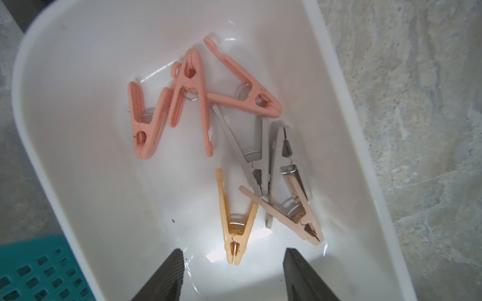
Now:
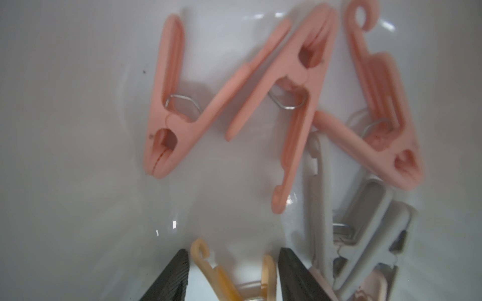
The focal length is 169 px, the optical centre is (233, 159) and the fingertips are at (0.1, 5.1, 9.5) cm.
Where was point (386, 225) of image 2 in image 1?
[274, 141]
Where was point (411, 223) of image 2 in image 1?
[286, 134]
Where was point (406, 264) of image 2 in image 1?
[299, 161]
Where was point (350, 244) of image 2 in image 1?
[258, 159]
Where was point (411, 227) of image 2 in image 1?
[288, 137]
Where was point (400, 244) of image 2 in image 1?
[288, 149]
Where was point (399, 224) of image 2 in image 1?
[280, 137]
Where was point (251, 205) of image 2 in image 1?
[198, 159]
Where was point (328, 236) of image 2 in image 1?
[241, 157]
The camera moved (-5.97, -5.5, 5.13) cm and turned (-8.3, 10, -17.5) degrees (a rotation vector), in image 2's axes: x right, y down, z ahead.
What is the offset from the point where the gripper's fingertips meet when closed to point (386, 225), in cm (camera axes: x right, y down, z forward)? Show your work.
Match in image 1: (274, 141)
Lens distortion: small
Corrected for the turn = (274, 141) rotated by (8.3, -10, 17.5) degrees = (252, 126)
Parallax in x = 252 - 386 = -134 px
Pixels from centre = 252 - 233 = 19 px
Depth = (focal length * move right - pixels from centre * move ahead) / parallax = (169 * (-5.97) - 19 * 5.13) / (-134) = (-1008.93 - 97.47) / (-134) = -1106.4 / (-134) = 8.3 cm
Right of the camera: about 7.5 cm
Down from the camera: about 3.0 cm
From the fingertips = (right, down, depth) - fingertips = (7.5, 3.0, 8.3) - (0.1, 5.1, 9.5) = (7.4, -2.1, -1.2) cm
Between the fingers? no
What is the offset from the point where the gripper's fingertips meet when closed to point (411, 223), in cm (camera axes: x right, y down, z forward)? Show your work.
Match in image 1: (286, 134)
Lens distortion: small
Corrected for the turn = (286, 134) rotated by (8.3, -10, 17.5) degrees = (265, 123)
Parallax in x = 265 - 411 = -146 px
Pixels from centre = 265 - 233 = 32 px
Depth = (focal length * move right - pixels from centre * move ahead) / parallax = (169 * (-5.97) - 32 * 5.13) / (-146) = (-1008.93 - 164.16) / (-146) = -1173.09 / (-146) = 8.0 cm
Right of the camera: about 8.5 cm
Down from the camera: about 2.8 cm
From the fingertips = (right, down, depth) - fingertips = (8.5, 2.8, 8.0) - (0.1, 5.1, 9.5) = (8.4, -2.3, -1.5) cm
Between the fingers? no
